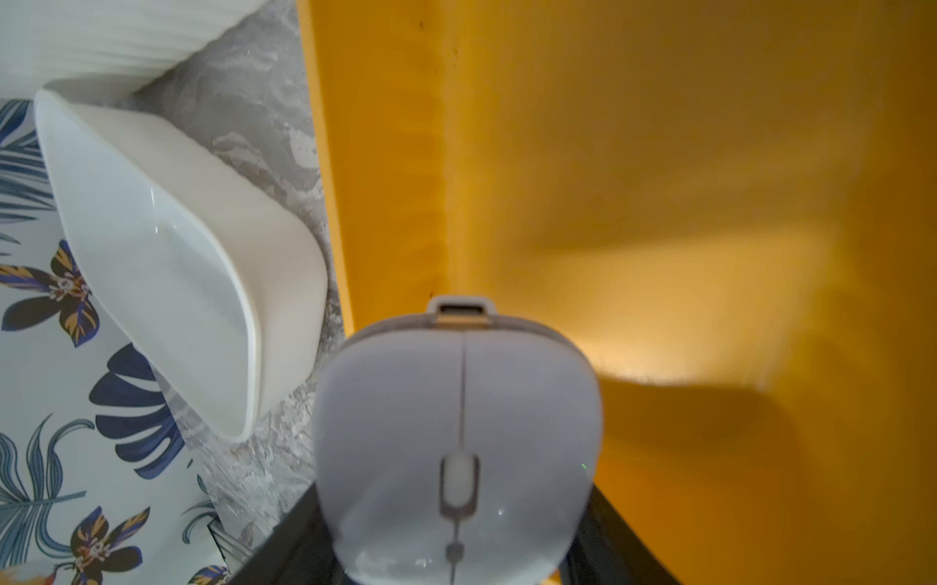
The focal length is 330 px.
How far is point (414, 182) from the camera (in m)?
0.15
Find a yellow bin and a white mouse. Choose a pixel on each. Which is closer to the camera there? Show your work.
Yellow bin: pixel (662, 171), depth ≈ 12.1 cm
White mouse: pixel (457, 417), depth ≈ 6.2 cm
Compare the depths: 6.2 < 12.1
Closer: white mouse
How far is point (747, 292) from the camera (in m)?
0.12
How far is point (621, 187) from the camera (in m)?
0.13
